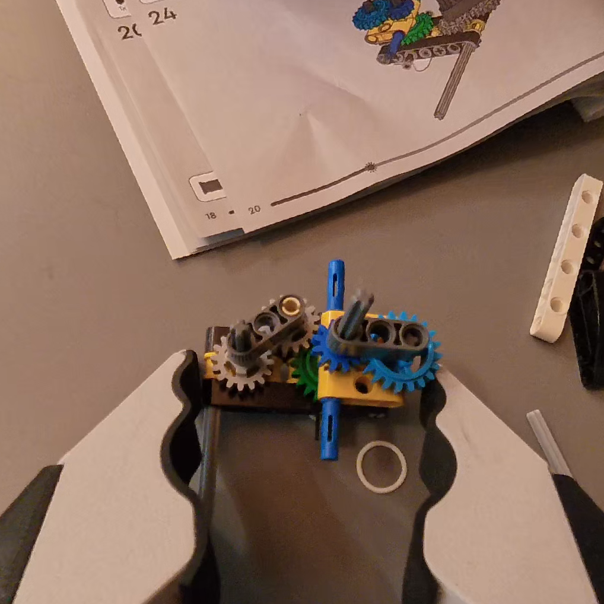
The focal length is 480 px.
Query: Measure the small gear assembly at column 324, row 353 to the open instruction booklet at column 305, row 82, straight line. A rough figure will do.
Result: 12 cm.
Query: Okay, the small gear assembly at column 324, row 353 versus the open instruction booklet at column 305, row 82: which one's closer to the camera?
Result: The small gear assembly.
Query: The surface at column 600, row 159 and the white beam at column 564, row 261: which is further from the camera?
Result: The surface at column 600, row 159.
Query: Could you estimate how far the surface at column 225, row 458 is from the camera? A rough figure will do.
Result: 14 cm.
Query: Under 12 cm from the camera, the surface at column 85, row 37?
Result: No.
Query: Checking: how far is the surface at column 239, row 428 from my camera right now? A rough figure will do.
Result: 14 cm.
